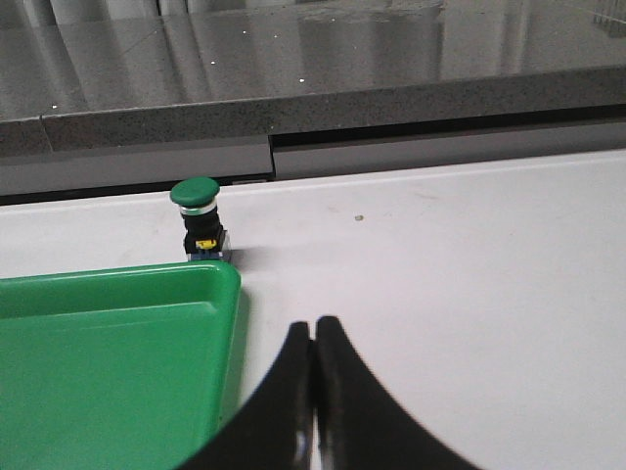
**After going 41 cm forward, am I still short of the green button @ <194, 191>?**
no

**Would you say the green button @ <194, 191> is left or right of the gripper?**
The green button @ <194, 191>? left.

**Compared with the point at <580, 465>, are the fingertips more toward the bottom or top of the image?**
The fingertips are closer to the top edge than the point at <580, 465>.

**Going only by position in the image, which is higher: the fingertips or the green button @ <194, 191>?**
In the image, the green button @ <194, 191> appears higher than the fingertips.

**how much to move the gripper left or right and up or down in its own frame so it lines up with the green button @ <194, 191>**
The gripper should go 9.5 cm to the left and 3.7 cm down.

